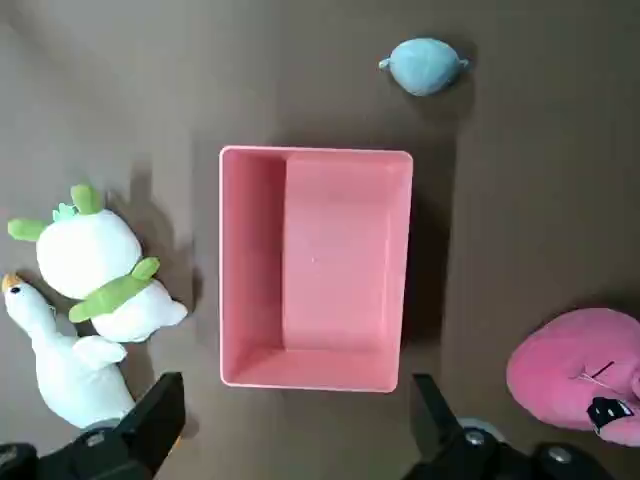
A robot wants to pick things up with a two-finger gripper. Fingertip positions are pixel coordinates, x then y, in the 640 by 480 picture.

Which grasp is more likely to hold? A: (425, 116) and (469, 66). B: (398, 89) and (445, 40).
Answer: B

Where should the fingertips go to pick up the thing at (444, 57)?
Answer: [[400, 91], [444, 38]]

